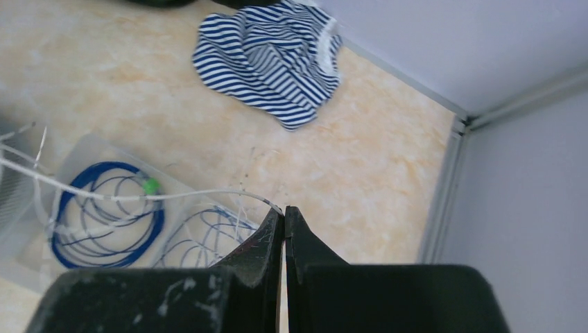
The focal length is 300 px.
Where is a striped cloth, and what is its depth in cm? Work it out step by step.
Position in the image: (264, 58)
Edge pixels: (207, 17), (336, 87)
Apparent size = sqrt((336 - 207)**2 + (87 - 17)**2) = 147 px
Physical size ~ 23.2 cm
Distance = focal length * physical size / apparent size = 300 * 23.2 / 147 = 47.3 cm
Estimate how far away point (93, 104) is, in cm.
41.6
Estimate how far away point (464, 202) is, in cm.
57.7
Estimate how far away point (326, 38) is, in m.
0.524
